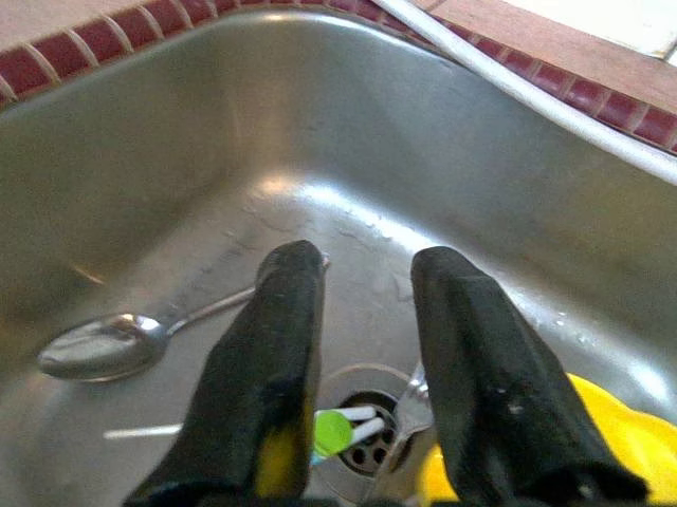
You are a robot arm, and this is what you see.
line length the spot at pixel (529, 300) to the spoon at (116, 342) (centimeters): 27.3
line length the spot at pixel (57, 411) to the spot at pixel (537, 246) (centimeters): 30.7
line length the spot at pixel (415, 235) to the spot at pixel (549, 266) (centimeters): 9.4
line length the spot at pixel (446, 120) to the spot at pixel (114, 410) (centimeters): 26.1
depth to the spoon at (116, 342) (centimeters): 25.7
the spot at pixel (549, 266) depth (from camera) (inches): 10.7
